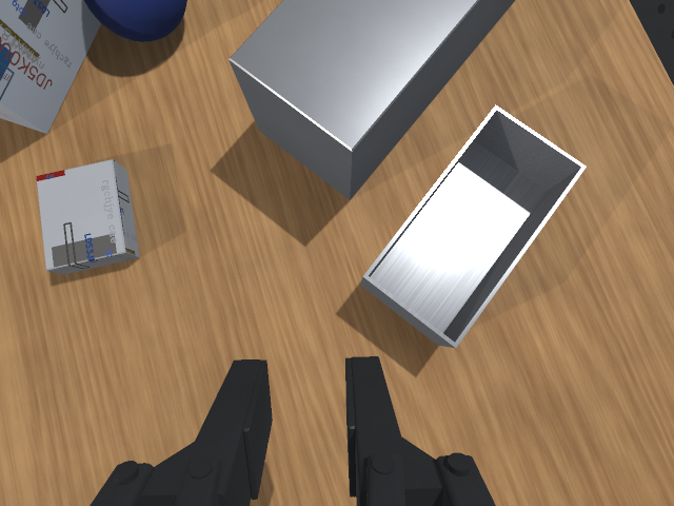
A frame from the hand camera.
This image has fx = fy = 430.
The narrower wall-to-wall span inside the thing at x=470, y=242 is 6 cm.
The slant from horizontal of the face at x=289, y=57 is 0°.
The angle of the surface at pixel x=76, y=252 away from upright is 90°.
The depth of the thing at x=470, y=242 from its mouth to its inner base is 4 cm.
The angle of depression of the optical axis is 80°.
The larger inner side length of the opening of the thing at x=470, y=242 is 13 cm.
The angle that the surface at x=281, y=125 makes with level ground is 90°.
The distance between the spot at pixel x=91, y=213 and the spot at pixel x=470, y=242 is 25 cm.
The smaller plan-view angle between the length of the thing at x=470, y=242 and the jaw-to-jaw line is 51°.
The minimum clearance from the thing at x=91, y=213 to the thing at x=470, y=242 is 15 cm.
